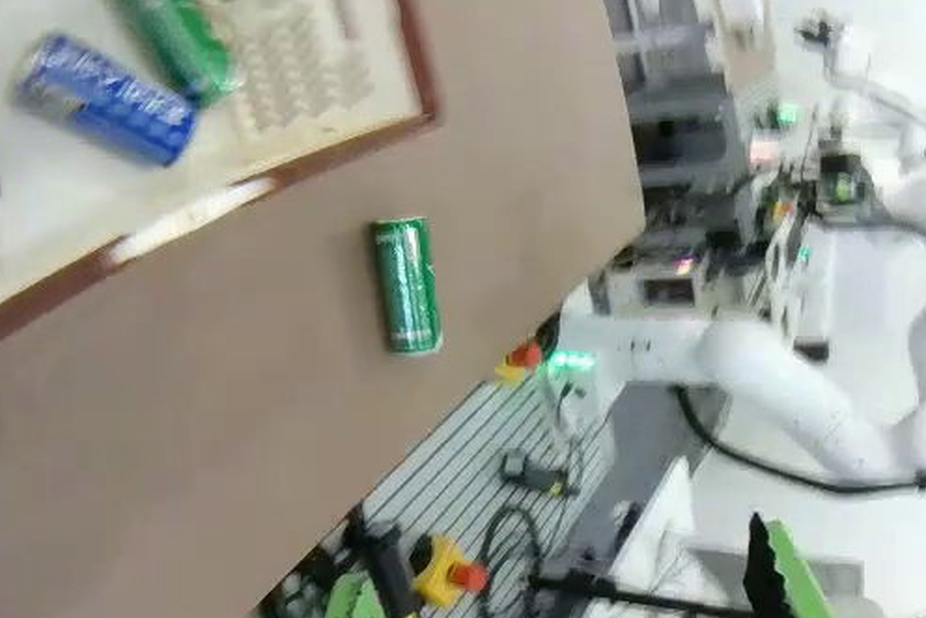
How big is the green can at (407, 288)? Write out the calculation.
True size ≈ 13.0 cm
Endpoints: (398, 219), (417, 354)
Size in the image = √((417 - 398)² + (354 - 219)²) = 136 px
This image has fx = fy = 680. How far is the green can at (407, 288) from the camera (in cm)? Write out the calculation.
Distance = focal length · true size / size in the image = 680 · 13.0 / 136 = 65.0 cm
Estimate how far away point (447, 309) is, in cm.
73.9
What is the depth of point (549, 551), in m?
1.248
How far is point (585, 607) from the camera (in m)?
1.214
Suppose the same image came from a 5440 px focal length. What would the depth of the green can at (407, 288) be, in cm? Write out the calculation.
Distance = focal length · true size / size in the image = 5440 · 13.0 / 136 = 520.0 cm
